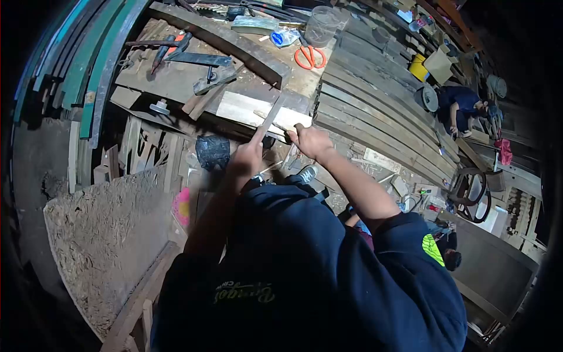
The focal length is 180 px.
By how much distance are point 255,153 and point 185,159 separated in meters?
0.996

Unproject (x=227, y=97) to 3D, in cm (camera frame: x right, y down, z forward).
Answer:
(-15.8, -25.3, 50.1)

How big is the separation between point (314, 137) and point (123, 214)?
91.0cm

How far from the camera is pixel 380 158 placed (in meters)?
1.441

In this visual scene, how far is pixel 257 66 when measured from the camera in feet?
1.624

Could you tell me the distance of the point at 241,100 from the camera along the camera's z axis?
1.660ft

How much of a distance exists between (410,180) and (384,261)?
1.795 m

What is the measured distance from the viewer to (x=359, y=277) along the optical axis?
0.188m

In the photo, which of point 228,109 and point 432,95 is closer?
point 228,109

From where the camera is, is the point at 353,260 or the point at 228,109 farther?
the point at 228,109

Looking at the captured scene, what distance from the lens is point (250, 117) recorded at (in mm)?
517

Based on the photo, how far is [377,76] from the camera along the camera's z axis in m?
1.335

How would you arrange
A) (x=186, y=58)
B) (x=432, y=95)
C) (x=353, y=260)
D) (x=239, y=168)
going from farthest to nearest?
(x=432, y=95) → (x=186, y=58) → (x=239, y=168) → (x=353, y=260)

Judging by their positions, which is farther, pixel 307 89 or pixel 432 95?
pixel 432 95

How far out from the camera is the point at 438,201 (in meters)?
1.591

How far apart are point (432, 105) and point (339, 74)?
1.067 metres

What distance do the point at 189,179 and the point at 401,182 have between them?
1922mm

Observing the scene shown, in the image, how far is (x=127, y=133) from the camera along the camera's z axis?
0.932m

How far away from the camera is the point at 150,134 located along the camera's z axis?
0.964m

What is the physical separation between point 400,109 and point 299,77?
4.729 feet

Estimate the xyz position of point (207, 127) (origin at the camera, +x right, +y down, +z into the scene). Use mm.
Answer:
(-527, -386, 1207)

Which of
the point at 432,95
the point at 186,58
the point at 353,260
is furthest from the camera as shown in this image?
the point at 432,95

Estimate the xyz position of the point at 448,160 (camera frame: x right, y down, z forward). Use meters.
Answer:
(1.981, -0.233, 1.393)
